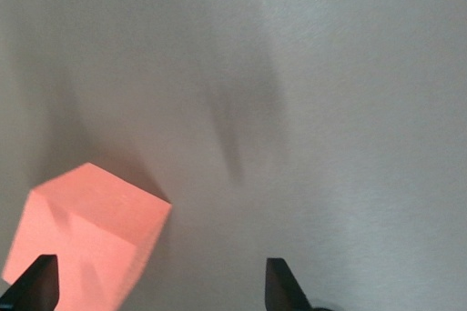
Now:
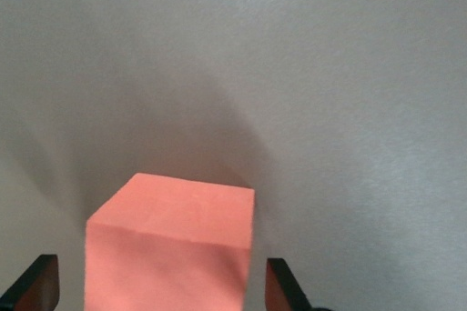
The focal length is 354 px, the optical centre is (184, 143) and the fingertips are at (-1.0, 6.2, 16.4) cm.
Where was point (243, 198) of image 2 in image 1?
[158, 210]
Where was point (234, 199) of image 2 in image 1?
[150, 208]
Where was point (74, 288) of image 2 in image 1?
[12, 234]
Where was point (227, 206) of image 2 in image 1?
[141, 212]
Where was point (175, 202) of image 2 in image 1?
[104, 195]
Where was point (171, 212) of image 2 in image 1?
[97, 202]
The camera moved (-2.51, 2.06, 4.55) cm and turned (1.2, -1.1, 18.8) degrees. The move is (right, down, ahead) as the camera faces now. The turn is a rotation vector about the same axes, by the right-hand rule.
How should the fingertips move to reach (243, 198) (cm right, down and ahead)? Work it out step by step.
Same point in image 1: (158, 210)
Lens distortion: small
Corrected for the turn = (158, 210) rotated by (-1.2, 1.1, -18.8) degrees = (189, 221)
Disparity in x = 189 - 243 = -54 px
Pixels from centre = 189 - 184 = 5 px
Depth = (focal length * move right - pixels from centre * move ahead) / disparity = (354 * (-2.51) - 5 * 4.55) / (-54) = (-888.54 - 22.75) / (-54) = -911.29 / (-54) = 16.9 cm
Right of the camera = (x - centre x) * depth / focal length = (243 - 184) * 16.9 / 354 = 2.8 cm
Down from the camera = (y - centre y) * depth / focal length = (198 - 143) * 16.9 / 354 = 2.6 cm
Offset = (right, down, depth) - fingertips = (2.8, 2.6, 16.9) - (-1.0, 6.2, 16.4) = (3.8, -3.6, 0.5) cm
Between the fingers? no
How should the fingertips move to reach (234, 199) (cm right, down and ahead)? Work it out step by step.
Same point in image 1: (150, 208)
Lens distortion: small
Corrected for the turn = (150, 208) rotated by (-1.2, 1.1, -18.8) degrees = (181, 222)
Disparity in x = 181 - 234 = -53 px
Pixels from centre = 181 - 184 = -3 px
Depth = (focal length * move right - pixels from centre * move ahead) / disparity = (354 * (-2.51) - (-3) * 4.55) / (-53) = (-888.54 - (-13.65)) / (-53) = -874.89 / (-53) = 16.5 cm
Right of the camera = (x - centre x) * depth / focal length = (234 - 184) * 16.5 / 354 = 2.3 cm
Down from the camera = (y - centre y) * depth / focal length = (199 - 143) * 16.5 / 354 = 2.6 cm
Offset = (right, down, depth) - fingertips = (2.3, 2.6, 16.5) - (-1.0, 6.2, 16.4) = (3.3, -3.6, 0.1) cm
Between the fingers? no
